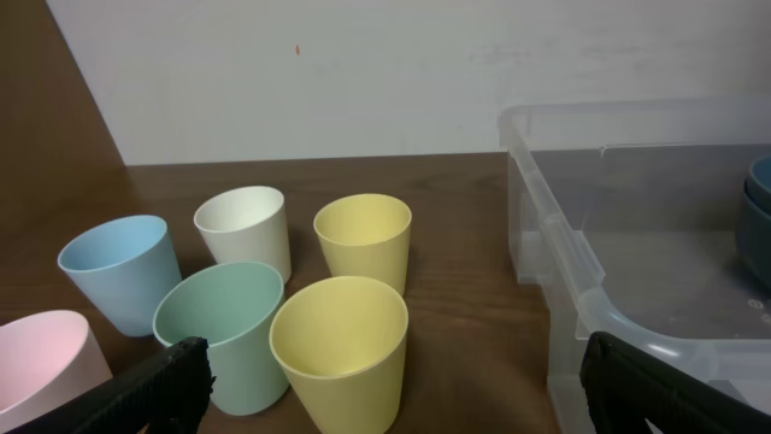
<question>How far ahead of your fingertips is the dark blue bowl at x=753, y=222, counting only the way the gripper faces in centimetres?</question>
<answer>18.2 centimetres</answer>
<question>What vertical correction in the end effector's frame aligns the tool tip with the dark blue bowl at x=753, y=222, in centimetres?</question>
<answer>5.5 centimetres down</answer>
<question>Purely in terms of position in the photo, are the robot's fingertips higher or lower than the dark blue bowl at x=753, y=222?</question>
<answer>lower</answer>
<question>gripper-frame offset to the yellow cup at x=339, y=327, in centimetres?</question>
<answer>3.1 centimetres to the left, 10.4 centimetres down, 12.7 centimetres forward</answer>
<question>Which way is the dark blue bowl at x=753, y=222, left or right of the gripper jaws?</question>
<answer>right</answer>
